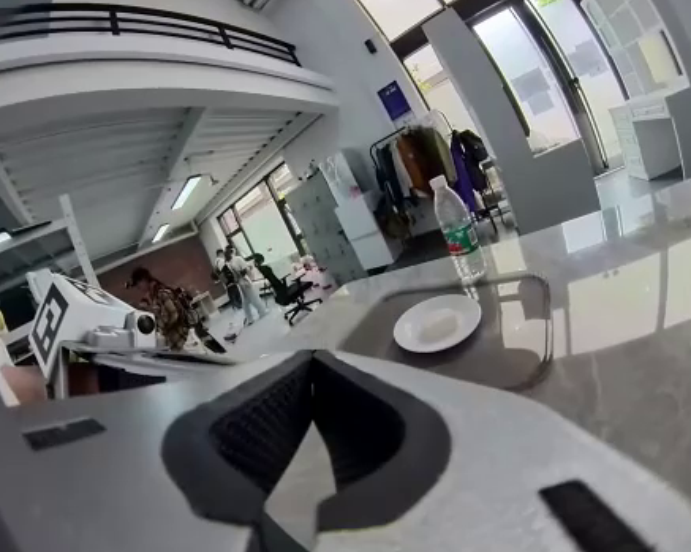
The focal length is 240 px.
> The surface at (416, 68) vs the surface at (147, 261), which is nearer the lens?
Should be the surface at (416, 68).
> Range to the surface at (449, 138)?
Approximately 2.36 m.
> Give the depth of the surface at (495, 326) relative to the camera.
Estimated at 0.35 m.
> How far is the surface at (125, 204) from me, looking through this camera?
Depth: 2.73 m.
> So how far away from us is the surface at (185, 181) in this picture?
2.68 m.
